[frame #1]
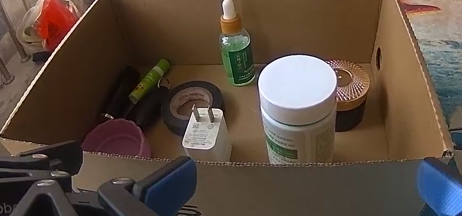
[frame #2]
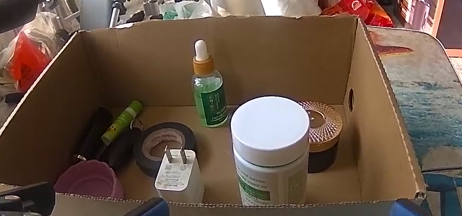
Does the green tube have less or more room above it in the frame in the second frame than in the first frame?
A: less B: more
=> B
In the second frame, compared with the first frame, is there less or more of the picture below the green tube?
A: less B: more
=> A
